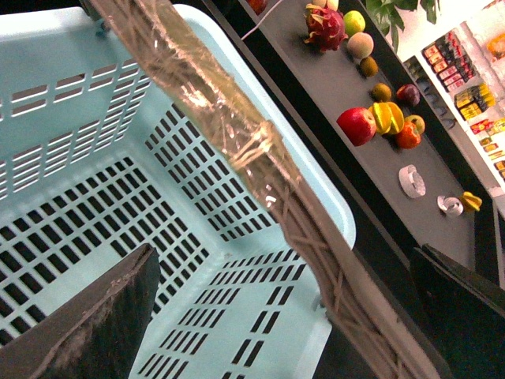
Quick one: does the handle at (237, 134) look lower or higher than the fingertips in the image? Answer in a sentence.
The handle at (237, 134) is higher in the image.
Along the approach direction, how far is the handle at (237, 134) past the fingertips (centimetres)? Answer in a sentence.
The along-axis distance from the fingertips to the handle at (237, 134) works out to 1.0 centimetres.
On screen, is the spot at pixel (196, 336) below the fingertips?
Yes.
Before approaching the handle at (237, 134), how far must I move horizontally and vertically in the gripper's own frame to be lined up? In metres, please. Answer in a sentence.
Move the gripper 0.015 metres to the left and 0.035 metres up.
